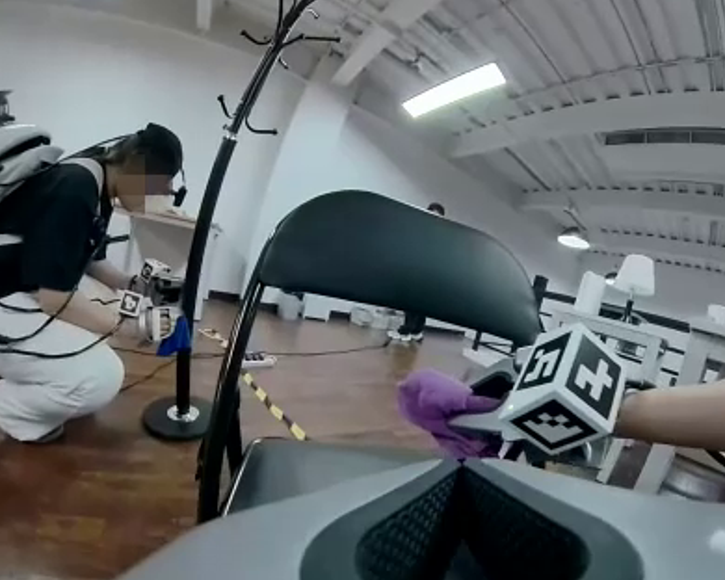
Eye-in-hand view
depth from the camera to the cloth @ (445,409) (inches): 11
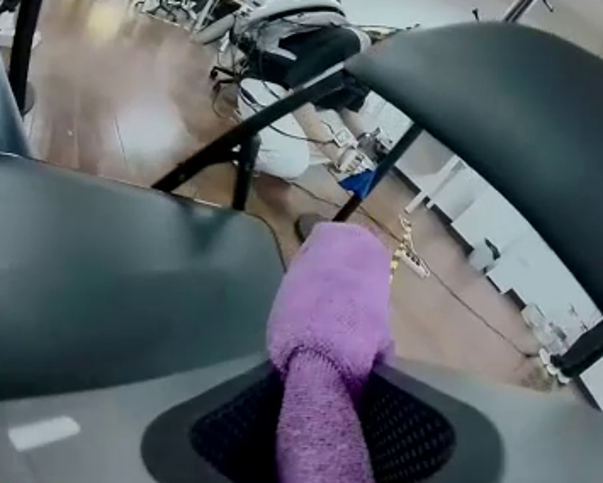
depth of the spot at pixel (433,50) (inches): 7
